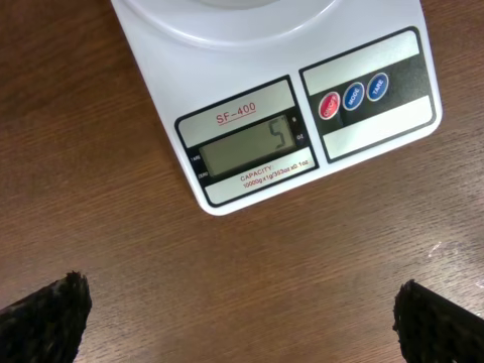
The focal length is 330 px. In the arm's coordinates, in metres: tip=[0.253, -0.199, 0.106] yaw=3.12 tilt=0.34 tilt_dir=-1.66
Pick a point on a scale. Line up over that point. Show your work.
Scale: pixel (291, 81)
Where the gripper would land: (242, 214)
Gap right in the picture ~ 0.025 m
Gap up in the picture ~ 0.079 m
Picture right, in the arm's axes = (cos(yaw), sin(yaw)) = (cos(3.12), sin(3.12)) = (-1.000, 0.022)
Picture up, in the arm's axes = (-sin(yaw), cos(yaw)) = (-0.022, -1.000)
Move = gap right * picture right + gap up * picture up = 0.025 * (-1.000, 0.022) + 0.079 * (-0.022, -1.000) = (-0.027, -0.078) m
Target = tip + move = (0.253, -0.199) + (-0.027, -0.078) = (0.226, -0.277) m
Length of the move = sqrt((-0.027)**2 + (-0.078)**2) = 0.083 m
Lined up before moving (within 0.02 m)? 0.083 >= 0.02, so no
